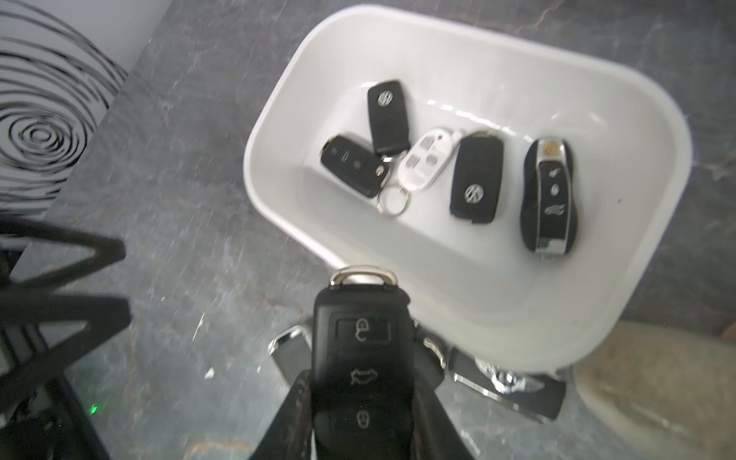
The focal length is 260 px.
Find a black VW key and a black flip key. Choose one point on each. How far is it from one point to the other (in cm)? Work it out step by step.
Black VW key: at (364, 324), depth ≈ 7.8 cm
Black flip key: at (479, 165), depth ≈ 19.5 cm
Difference in the image plane ≈ 11.5 cm
Depth difference = 19.5 − 7.8 = 11.7 cm
Total distance = √(difference in the image plane² + depth difference²) = √(11.5² + 11.7²) = 16.4 cm
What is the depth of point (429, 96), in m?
0.225
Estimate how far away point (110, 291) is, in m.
0.314
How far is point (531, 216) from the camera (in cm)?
17.8
